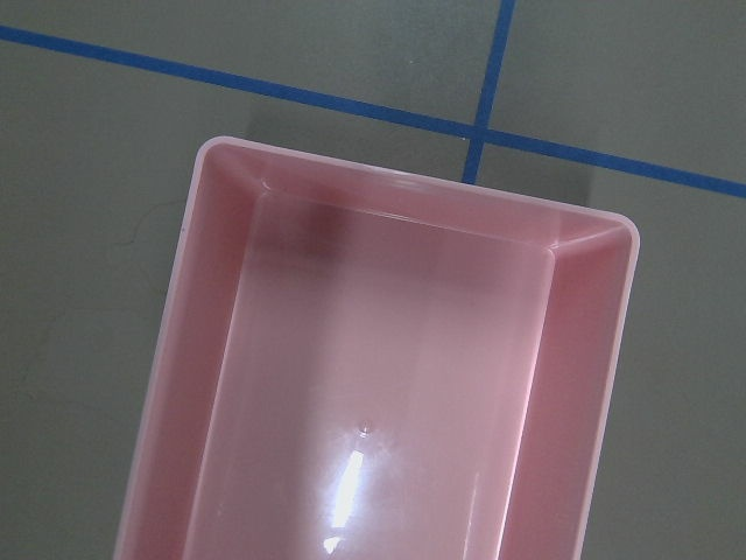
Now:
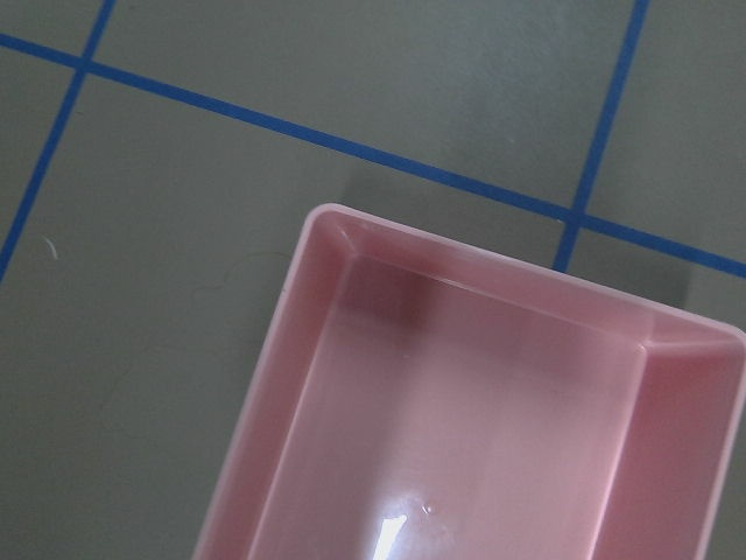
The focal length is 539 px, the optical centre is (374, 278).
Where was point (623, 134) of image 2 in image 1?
[517, 45]
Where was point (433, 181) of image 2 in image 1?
[335, 110]
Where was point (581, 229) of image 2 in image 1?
[485, 144]
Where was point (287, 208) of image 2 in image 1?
[191, 153]
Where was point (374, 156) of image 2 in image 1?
[274, 91]
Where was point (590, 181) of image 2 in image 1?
[489, 95]
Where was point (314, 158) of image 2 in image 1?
[212, 98]
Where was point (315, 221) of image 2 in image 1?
[206, 156]
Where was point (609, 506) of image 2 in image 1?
[531, 404]
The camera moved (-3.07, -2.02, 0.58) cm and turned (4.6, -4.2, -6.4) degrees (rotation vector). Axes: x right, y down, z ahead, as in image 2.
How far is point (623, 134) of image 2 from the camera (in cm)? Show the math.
Same point in image 1: (517, 45)
Lens distortion: small
Corrected for the turn = (517, 45) rotated by (-4.6, 4.2, 6.4) degrees = (578, 109)
Disparity in x = 578 - 623 = -45 px
Pixels from centre = 578 - 374 = 204 px
Depth = (focal length · move right - pixels from centre · move ahead) / disparity = (539 · (-3.07) - 204 · 0.58) / (-45) = (-1654.73 - 118.32) / (-45) = -1773.05 / (-45) = 39.4 cm
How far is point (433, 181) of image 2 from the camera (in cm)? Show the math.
Same point in image 1: (335, 110)
Lens distortion: small
Corrected for the turn = (335, 110) rotated by (-4.6, 4.2, 6.4) degrees = (391, 156)
Disparity in x = 391 - 433 = -42 px
Pixels from centre = 391 - 374 = 17 px
Depth = (focal length · move right - pixels from centre · move ahead) / disparity = (539 · (-3.07) - 17 · 0.58) / (-42) = (-1654.73 - 9.86) / (-42) = -1664.59 / (-42) = 39.6 cm
